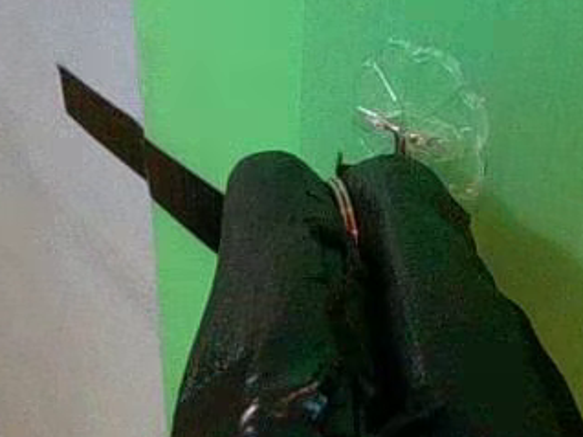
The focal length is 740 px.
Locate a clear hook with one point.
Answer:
(424,114)

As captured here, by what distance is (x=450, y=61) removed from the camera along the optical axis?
0.352 feet

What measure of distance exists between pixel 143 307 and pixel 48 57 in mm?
93

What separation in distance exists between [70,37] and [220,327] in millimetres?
188

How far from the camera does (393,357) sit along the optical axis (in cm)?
6.9

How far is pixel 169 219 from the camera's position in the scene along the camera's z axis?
0.671ft

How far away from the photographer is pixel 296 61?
138 millimetres

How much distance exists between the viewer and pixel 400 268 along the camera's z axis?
7.8 cm

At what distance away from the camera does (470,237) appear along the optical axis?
92 mm

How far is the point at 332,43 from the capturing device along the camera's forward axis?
0.127 m

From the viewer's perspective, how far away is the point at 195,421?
0.065 m

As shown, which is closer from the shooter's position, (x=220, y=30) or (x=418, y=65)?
(x=418, y=65)

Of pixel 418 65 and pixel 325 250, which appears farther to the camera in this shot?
pixel 418 65

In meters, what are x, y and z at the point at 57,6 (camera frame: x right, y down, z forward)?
(-0.077, -0.069, 0.234)

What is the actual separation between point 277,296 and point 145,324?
18.3 cm

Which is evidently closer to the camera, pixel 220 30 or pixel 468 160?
pixel 468 160

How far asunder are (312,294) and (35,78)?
0.231 meters

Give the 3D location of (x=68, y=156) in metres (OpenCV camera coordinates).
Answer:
(-0.080, -0.022, 0.261)
